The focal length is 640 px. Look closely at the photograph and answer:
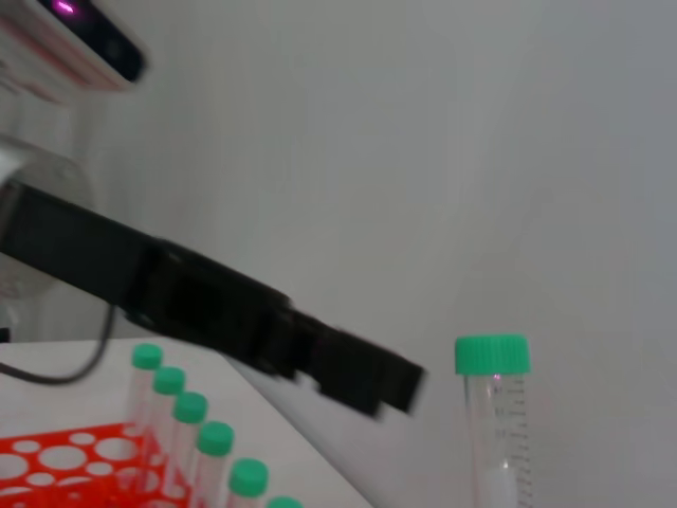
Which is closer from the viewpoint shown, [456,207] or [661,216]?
[661,216]

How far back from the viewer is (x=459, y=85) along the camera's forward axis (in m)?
0.491

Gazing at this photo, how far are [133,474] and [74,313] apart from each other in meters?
0.784

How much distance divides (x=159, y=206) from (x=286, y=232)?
12.12 inches

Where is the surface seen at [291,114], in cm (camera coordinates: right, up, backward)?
(-5.6, 14.5, -66.0)

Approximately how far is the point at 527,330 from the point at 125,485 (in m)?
0.299

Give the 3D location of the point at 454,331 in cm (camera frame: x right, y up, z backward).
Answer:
(8.4, -5.9, -49.6)

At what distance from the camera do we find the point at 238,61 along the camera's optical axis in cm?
74.4

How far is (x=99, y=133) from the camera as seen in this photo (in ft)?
3.485

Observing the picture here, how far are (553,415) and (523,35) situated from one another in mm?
261

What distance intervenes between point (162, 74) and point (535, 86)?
2.015 feet

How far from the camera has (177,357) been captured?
740mm

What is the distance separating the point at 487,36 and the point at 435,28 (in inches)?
2.17

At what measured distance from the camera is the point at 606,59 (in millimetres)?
401

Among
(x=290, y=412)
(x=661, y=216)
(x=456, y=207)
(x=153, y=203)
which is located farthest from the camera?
(x=153, y=203)

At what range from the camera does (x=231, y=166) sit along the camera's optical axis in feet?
2.461

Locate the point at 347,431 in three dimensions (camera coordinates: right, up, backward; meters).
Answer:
(0.002, -0.164, -0.598)

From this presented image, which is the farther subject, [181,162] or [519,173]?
[181,162]

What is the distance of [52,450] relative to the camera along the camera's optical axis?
1.537 feet

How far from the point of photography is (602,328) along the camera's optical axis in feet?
1.328

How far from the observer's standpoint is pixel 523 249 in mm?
447

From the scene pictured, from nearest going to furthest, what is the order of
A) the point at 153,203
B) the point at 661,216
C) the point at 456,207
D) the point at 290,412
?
the point at 661,216
the point at 456,207
the point at 290,412
the point at 153,203
